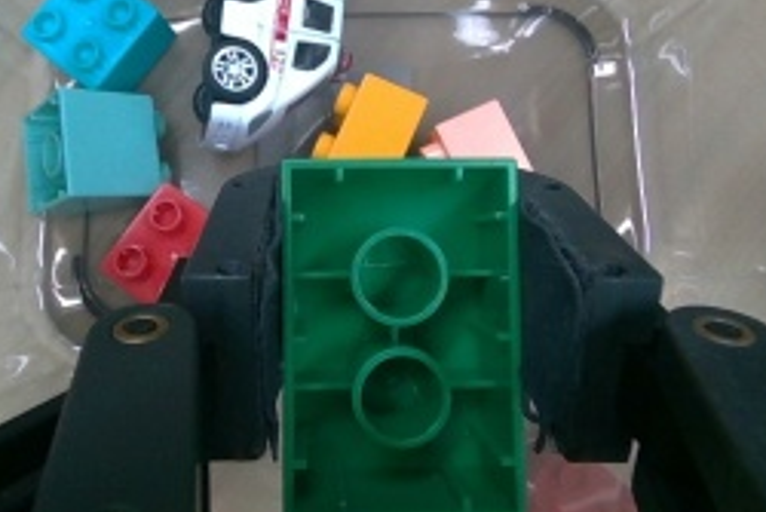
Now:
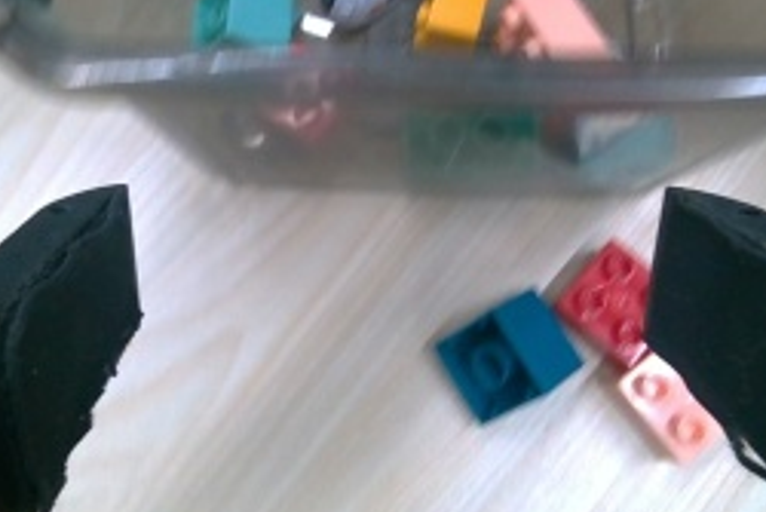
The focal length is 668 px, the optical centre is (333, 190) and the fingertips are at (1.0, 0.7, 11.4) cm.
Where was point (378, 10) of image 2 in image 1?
[267, 133]
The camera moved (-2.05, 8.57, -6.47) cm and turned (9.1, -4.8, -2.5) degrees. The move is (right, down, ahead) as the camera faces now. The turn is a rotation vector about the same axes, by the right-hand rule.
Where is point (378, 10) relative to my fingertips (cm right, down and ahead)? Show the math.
Match in image 1: (267, 133)
Lens distortion: small
Without the rotation = (267, 133) rotated by (-9.1, 4.8, 2.5) degrees = (324, 238)
Parallax in y = 238 - 10 = 228 px
Pixels from centre = 238 - 190 = 48 px
Depth = (focal length * move down - pixels from centre * move ahead) / parallax = (668 * 8.57 - 48 * (-6.47)) / 228 = (5724.76 - (-310.56)) / 228 = 6035.32 / 228 = 26.5 cm
Right of the camera = (x - centre x) * depth / focal length = (378 - 333) * 26.5 / 668 = 1.8 cm
Down from the camera = (y - centre y) * depth / focal length = (10 - 190) * 26.5 / 668 = -7.1 cm
Offset = (right, down, depth) - fingertips = (1.8, -7.1, 26.5) - (1.0, 0.7, 11.4) = (0.8, -7.8, 15.1) cm
If I closed now, would that point be between the fingertips? no
